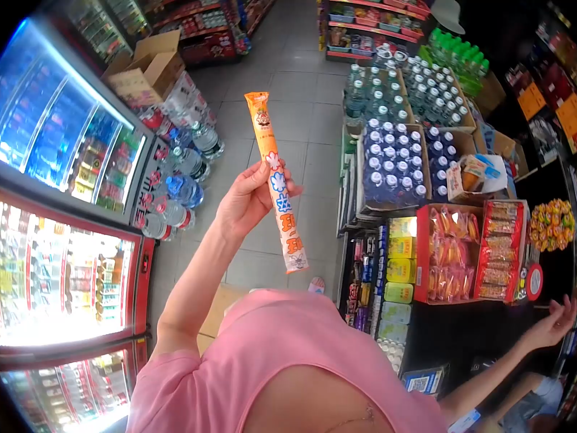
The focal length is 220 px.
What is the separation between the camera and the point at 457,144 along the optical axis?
0.697 meters

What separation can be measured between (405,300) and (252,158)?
1276mm

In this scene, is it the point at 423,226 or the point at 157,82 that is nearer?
the point at 423,226

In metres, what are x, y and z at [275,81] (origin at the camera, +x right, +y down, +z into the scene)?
(-0.136, -1.236, 1.761)

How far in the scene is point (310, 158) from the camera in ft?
4.802

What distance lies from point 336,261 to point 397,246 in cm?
72.0

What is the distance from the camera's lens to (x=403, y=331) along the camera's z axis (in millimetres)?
502

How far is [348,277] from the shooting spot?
996mm

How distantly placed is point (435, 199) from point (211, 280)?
27.60 inches

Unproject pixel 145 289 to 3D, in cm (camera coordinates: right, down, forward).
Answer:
(-99.9, 49.6, 124.7)

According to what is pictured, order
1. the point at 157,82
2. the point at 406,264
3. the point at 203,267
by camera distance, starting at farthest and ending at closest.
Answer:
the point at 157,82 > the point at 406,264 > the point at 203,267

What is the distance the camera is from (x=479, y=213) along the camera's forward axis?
451 millimetres

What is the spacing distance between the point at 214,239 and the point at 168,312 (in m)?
0.148

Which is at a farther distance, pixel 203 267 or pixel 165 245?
pixel 165 245

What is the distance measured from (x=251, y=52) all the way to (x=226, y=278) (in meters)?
2.143

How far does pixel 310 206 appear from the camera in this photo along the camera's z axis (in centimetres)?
138.1

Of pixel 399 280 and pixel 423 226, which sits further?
pixel 399 280

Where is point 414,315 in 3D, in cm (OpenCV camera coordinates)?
(33.0, 26.2, 47.4)

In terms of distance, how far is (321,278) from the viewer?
125.6 centimetres

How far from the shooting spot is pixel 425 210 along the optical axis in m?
0.455

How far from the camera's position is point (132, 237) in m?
1.149

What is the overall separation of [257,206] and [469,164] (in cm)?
64.8

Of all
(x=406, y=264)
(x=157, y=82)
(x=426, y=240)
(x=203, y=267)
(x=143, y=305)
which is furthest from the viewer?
(x=143, y=305)
